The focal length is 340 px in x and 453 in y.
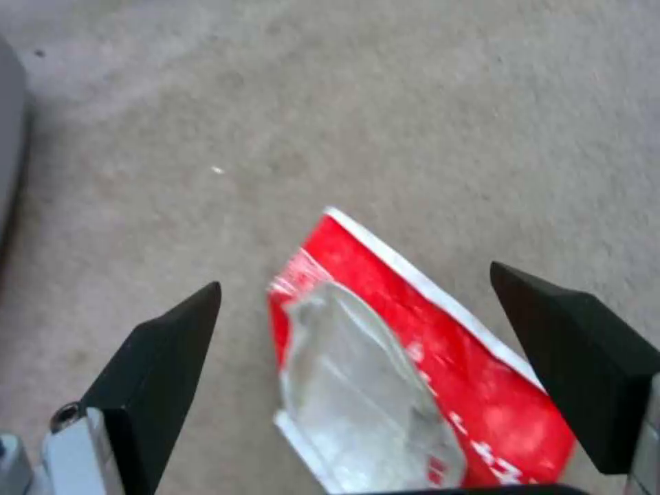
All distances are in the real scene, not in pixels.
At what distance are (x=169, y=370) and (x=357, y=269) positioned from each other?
0.134 m

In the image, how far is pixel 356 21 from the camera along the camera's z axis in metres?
0.332

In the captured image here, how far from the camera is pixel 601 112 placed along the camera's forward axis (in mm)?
257

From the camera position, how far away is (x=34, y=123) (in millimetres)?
318

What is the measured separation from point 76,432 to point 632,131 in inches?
13.27

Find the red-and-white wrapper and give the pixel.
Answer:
[441, 358]

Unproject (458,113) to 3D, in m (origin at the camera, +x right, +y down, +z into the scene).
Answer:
(0.103, -0.078, 0.270)

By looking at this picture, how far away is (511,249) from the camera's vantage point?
219mm

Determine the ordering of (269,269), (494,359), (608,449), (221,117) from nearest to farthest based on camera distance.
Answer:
(608,449) → (494,359) → (269,269) → (221,117)

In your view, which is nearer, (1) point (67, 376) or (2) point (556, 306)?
(2) point (556, 306)

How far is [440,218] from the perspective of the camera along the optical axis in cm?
23.3

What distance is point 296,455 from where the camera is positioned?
0.601 ft

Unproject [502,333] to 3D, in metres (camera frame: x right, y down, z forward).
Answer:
(0.100, 0.039, 0.197)

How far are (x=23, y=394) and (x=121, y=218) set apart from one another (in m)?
0.103

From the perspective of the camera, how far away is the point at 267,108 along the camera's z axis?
294 millimetres

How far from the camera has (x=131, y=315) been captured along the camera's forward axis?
0.226 meters

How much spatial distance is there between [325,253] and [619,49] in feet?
0.925
